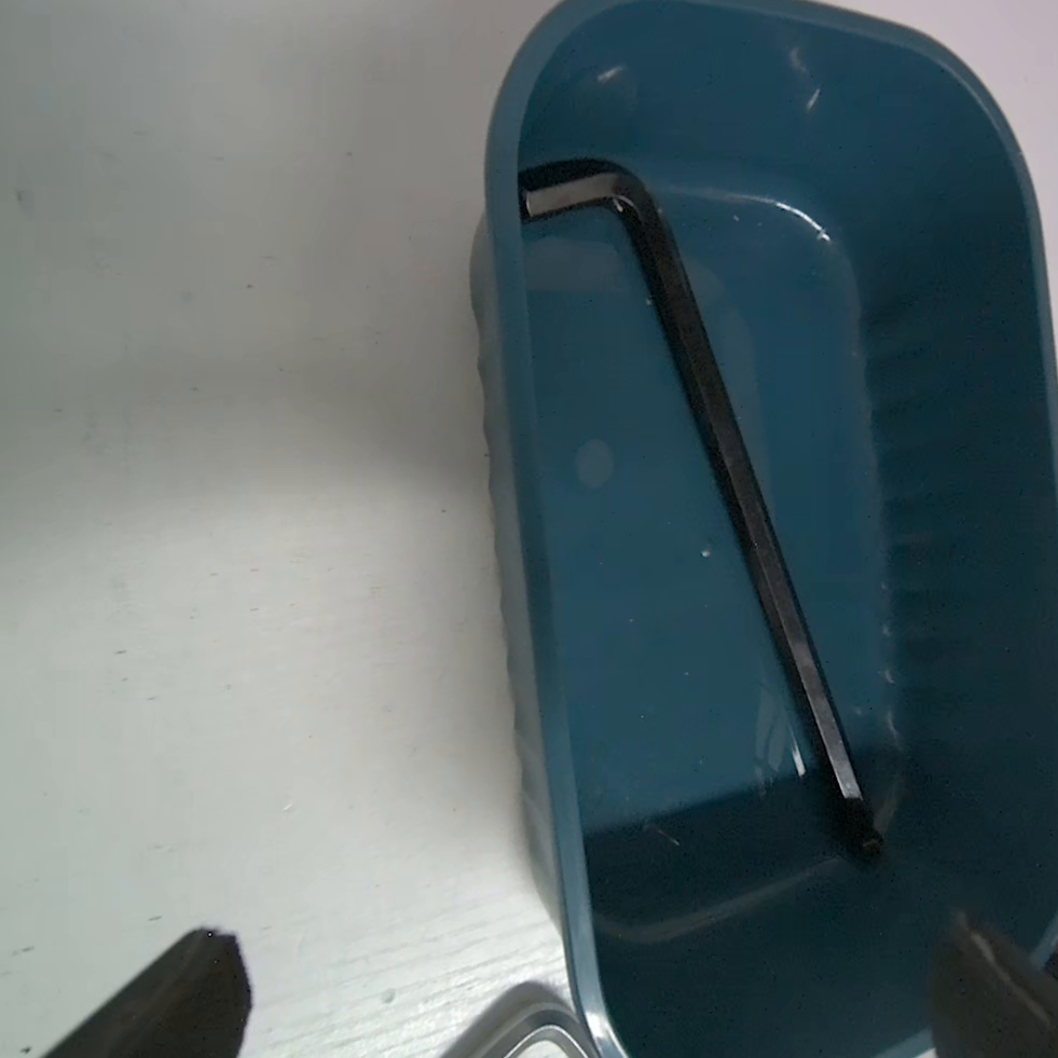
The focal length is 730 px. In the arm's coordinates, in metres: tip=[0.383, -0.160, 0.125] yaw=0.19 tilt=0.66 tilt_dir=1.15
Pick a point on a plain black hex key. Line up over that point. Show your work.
Plain black hex key: pixel (564, 187)
Going straight down, the gripper lands at: (421, 764)
Gap right in the picture ≈ 0.037 m
Gap up in the picture ≈ 0.155 m
Picture right, in the arm's axes = (cos(yaw), sin(yaw)) = (cos(0.19), sin(0.19)) = (0.982, 0.189)
Picture up, in the arm's axes = (-sin(yaw), cos(yaw)) = (-0.189, 0.982)
Move = gap right * picture right + gap up * picture up = 0.037 * (0.982, 0.189) + 0.155 * (-0.189, 0.982) = (0.007, 0.159) m
Goal = tip + move = (0.383, -0.160) + (0.007, 0.159) = (0.390, -0.001) m
Length of the move = sqrt(0.007^2 + 0.159^2) = 0.159 m
Already lined up (within 0.02 m)? 0.159 >= 0.02, so no
